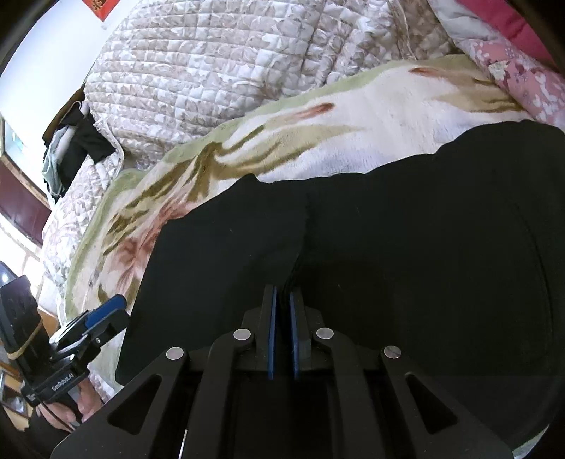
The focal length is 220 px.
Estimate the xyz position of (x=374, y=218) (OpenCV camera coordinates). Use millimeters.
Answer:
(56, -11, 122)

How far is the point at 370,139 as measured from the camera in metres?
0.17

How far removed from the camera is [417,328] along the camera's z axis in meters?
0.08

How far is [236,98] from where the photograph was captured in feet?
1.20

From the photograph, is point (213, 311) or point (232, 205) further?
point (232, 205)

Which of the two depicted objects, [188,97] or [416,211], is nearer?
[416,211]

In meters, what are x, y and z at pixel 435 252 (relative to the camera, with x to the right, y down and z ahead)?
(0.080, 0.009, 0.091)

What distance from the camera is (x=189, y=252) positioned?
192 mm

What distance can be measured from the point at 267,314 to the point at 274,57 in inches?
15.95

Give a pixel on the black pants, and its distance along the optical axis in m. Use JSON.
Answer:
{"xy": [388, 247], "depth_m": 0.110}

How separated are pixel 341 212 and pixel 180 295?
14.6 cm

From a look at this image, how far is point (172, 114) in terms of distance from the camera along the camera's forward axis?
41.1 centimetres

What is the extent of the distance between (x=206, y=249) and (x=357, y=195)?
13.0 centimetres

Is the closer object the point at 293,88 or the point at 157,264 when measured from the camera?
the point at 157,264

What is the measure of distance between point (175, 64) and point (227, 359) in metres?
0.55

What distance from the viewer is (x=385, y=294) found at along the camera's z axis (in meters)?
0.10

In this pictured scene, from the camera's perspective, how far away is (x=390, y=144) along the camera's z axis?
0.534ft

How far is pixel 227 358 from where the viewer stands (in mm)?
62
